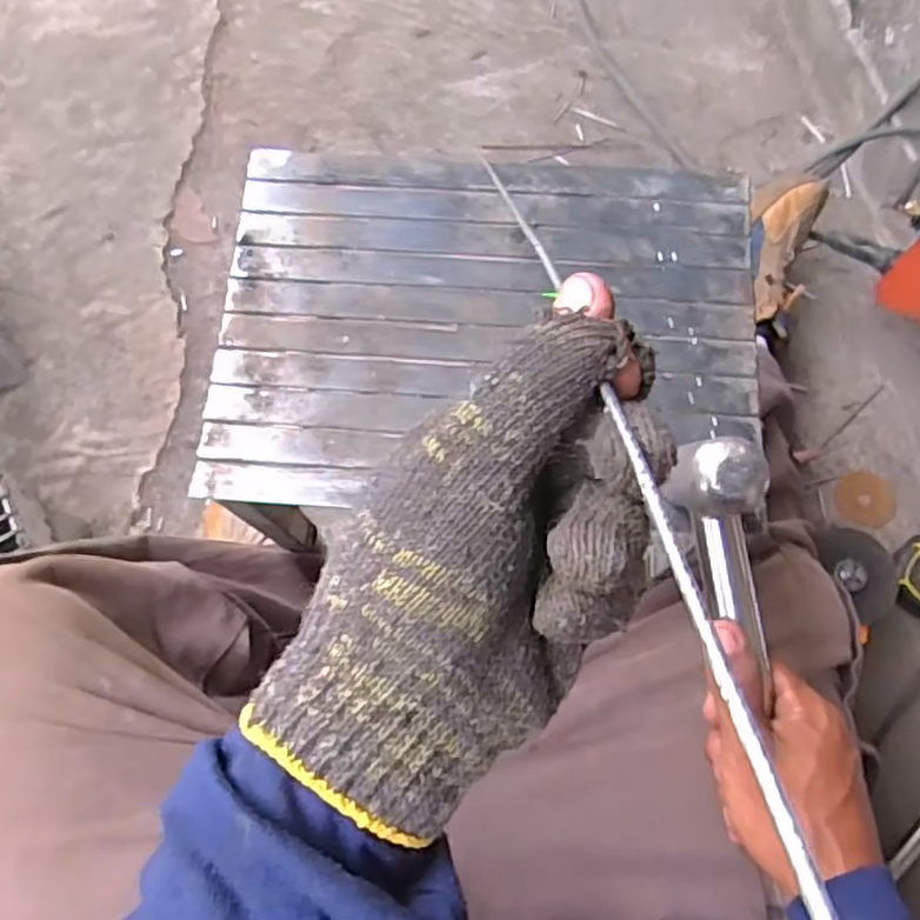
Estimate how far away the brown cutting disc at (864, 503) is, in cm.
85.2
